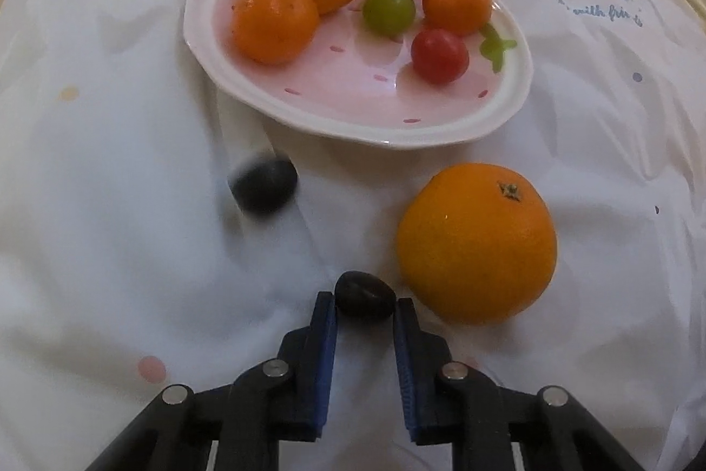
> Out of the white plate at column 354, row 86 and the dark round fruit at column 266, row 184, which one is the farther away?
white plate
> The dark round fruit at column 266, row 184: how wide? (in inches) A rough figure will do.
1
